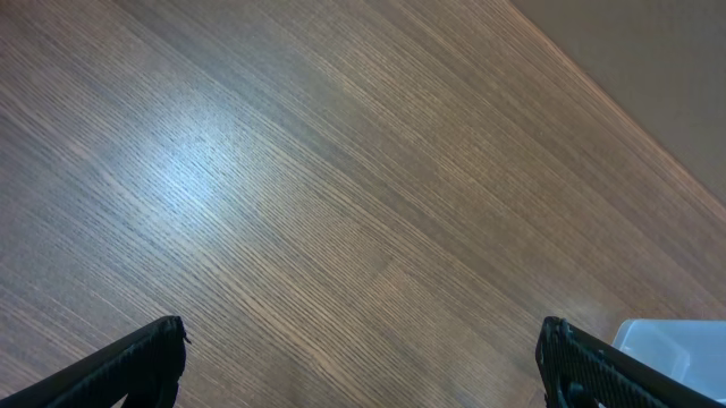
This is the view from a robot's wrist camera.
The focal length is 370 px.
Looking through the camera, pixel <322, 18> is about 316 millimeters away.
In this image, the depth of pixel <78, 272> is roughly 240 millimeters.
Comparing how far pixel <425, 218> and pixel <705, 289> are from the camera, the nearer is pixel <425, 218>.
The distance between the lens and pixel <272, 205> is 277 millimeters.
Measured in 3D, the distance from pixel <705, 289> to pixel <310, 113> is 408 millimeters.
